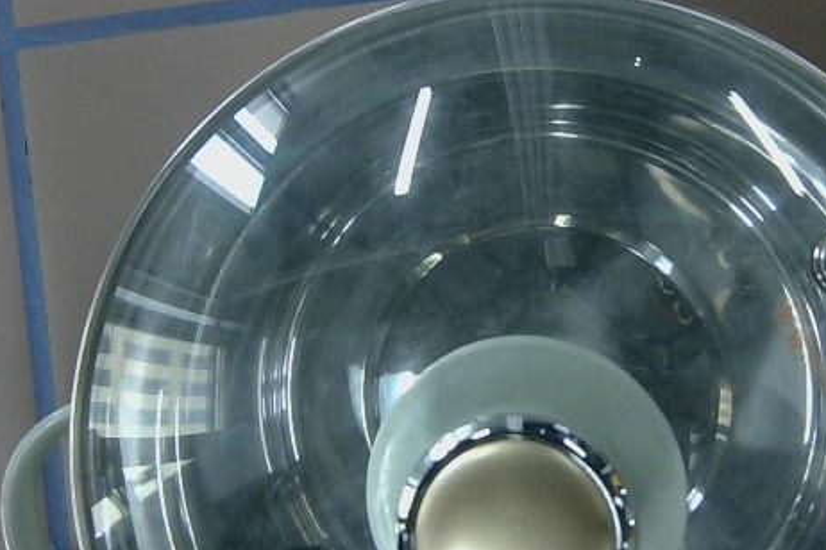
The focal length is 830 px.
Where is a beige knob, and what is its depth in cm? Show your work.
Location: (515, 524)
Endpoints: (415, 541), (619, 541)
Size in pixels = 619 - 415 = 204 px
Physical size ≈ 3.7 cm
Depth = focal length × physical size / size in pixels = 830 × 3.7 / 204 = 15.1 cm
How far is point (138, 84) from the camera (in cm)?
35.5
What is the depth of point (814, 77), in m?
0.200
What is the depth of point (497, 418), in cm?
15.5
